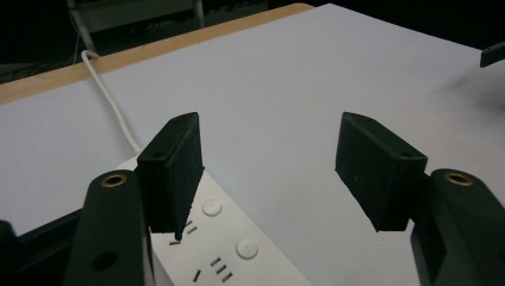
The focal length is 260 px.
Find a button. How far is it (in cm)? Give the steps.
Pixel: (248, 247)
Edges: (239, 241), (254, 255)
Size in the image = sqrt((254 - 239)^2 + (255 - 241)^2) = 21 px
Real size: about 1.4 cm
Distance = focal length * real size / size in the image = 260 * 1.4 / 21 = 17.3 cm
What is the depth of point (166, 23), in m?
1.98
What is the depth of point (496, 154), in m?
0.30
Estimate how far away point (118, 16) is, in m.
1.50
